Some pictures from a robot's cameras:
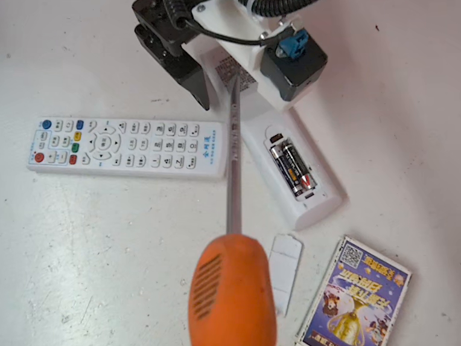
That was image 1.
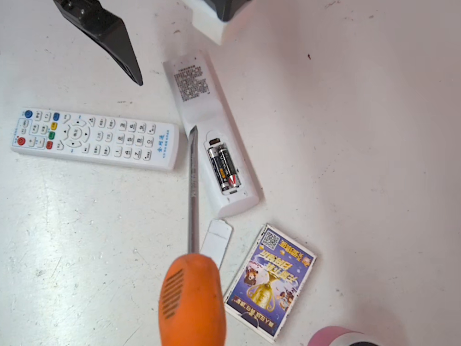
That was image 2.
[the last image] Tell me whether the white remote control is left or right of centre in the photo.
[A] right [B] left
[B]

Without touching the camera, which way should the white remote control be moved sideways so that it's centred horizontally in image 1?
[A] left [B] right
[B]

